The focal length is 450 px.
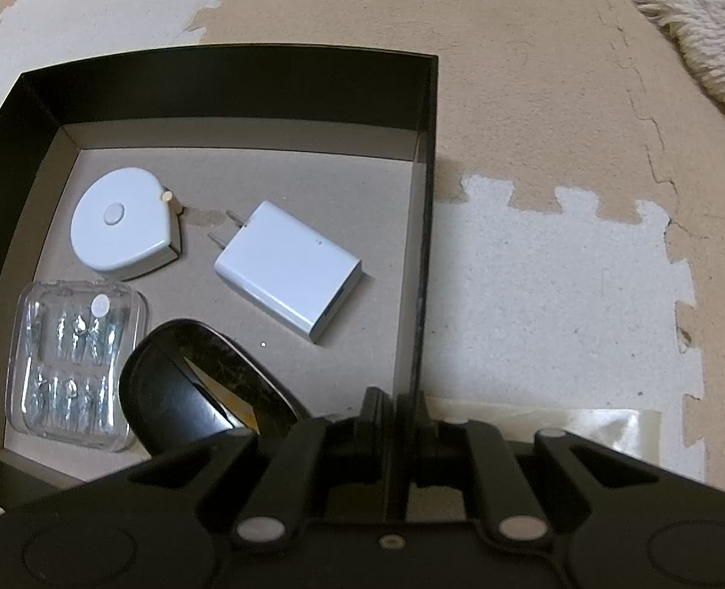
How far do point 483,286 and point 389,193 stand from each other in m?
0.058

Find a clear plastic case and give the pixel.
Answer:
[77, 367]

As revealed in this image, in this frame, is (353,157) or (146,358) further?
(353,157)

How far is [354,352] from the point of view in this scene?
0.175 metres

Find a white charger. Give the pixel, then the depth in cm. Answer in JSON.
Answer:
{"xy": [290, 271], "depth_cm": 16.1}

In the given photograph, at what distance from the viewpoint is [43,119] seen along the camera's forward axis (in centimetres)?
17.1

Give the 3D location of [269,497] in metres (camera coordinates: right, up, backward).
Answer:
(-0.015, -0.031, -0.062)

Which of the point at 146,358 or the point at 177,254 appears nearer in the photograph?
the point at 146,358

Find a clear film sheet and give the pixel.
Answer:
(566, 421)

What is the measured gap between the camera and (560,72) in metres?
0.226

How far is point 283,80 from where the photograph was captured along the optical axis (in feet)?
0.523

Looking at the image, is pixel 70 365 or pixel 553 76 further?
pixel 553 76

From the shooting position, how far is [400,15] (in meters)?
0.239

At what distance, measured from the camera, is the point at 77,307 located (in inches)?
6.98

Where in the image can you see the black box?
(427, 211)

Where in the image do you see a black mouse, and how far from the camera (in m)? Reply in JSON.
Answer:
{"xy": [200, 391], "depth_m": 0.142}

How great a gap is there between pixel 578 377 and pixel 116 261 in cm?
20.4

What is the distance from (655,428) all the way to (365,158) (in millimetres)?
181

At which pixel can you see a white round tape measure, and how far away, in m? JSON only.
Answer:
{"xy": [125, 229], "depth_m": 0.175}

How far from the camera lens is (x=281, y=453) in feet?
0.253

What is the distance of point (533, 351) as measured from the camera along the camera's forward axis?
0.176 meters

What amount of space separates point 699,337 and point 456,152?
15.6 cm

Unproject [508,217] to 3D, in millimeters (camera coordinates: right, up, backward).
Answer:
(67, 36, -195)
